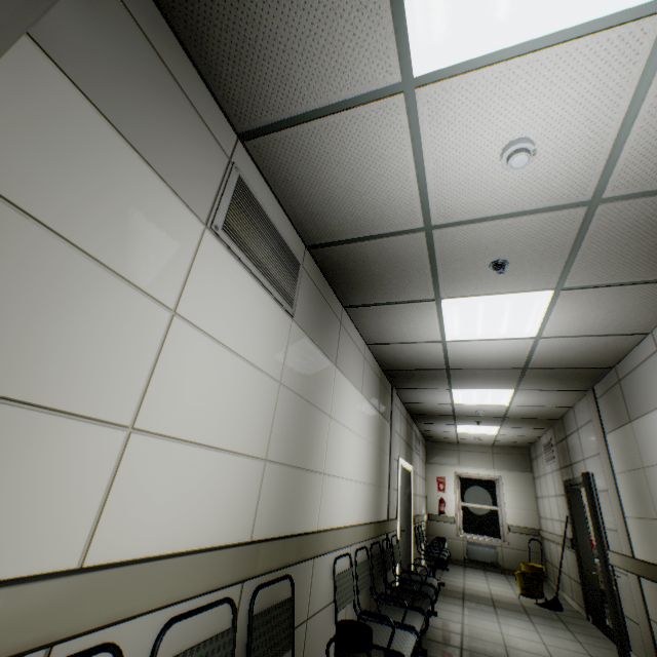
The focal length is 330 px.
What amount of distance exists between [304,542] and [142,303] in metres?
2.03

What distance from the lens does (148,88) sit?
4.54 feet

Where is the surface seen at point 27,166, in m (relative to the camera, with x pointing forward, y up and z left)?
(0.97, 0.48, 0.89)

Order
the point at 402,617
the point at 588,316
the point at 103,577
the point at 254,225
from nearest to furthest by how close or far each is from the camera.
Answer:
the point at 103,577
the point at 254,225
the point at 402,617
the point at 588,316

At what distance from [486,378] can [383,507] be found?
8.17 feet

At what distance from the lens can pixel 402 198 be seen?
2.21 meters

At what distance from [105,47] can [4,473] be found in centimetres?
147

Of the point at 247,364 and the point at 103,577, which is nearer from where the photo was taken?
the point at 103,577

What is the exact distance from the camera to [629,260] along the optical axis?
247cm

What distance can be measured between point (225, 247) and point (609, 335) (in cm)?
398

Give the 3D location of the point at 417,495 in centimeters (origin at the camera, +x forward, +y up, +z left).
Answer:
(836, -424, -226)

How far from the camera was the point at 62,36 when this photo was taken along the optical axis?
1079 millimetres

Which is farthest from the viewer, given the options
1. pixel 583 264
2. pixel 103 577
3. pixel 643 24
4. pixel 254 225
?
pixel 583 264

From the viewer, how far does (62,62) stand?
107 cm

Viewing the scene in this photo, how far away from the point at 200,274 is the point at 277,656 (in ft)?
7.17

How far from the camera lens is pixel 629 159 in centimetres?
180

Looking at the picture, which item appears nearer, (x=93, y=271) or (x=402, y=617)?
(x=93, y=271)

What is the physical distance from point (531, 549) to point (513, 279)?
966 cm

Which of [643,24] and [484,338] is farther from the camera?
[484,338]

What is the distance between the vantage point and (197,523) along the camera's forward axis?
1.50 m

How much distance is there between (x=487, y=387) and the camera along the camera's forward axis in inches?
213

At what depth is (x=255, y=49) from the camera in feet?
5.05

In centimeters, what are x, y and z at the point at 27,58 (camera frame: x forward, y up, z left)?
(98, 81, 90)
